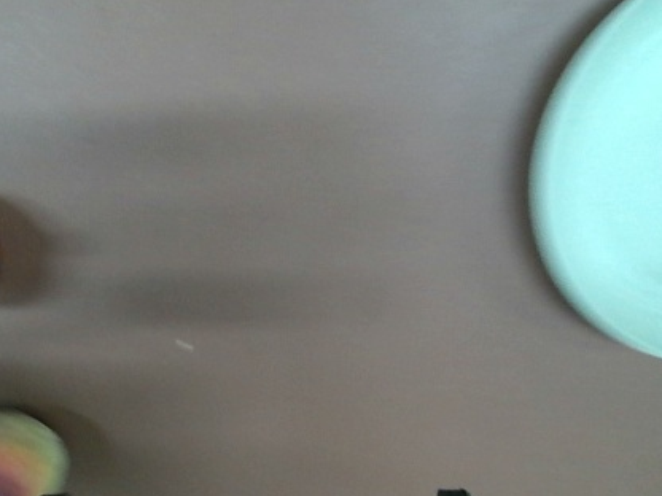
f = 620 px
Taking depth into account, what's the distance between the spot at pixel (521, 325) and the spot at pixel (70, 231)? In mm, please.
290

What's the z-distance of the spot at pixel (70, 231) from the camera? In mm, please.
386

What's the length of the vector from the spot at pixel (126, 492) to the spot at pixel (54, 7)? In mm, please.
329

